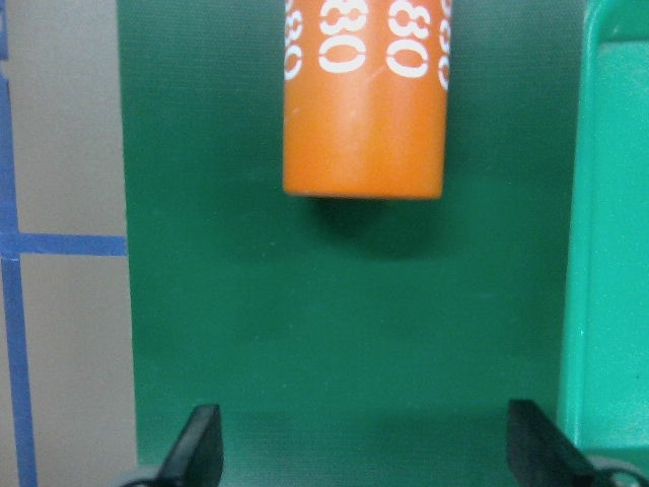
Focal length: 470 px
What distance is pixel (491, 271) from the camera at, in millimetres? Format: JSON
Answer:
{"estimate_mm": 161}
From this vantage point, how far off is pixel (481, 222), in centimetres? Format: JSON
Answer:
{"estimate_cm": 16}
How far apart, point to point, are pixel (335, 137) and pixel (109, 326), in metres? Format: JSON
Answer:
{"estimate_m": 0.17}
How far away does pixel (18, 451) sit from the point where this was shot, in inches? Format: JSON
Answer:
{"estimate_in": 10}
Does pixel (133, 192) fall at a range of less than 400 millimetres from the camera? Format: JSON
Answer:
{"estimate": true}
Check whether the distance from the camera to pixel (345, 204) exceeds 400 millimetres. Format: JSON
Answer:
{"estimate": false}
